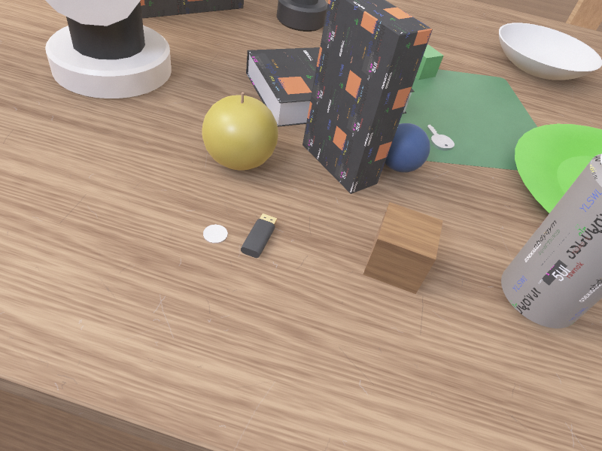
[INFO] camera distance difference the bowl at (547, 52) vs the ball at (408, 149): 0.311 m.
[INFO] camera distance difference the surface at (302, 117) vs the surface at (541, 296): 0.169 m.
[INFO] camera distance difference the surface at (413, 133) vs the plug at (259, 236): 0.068 m.
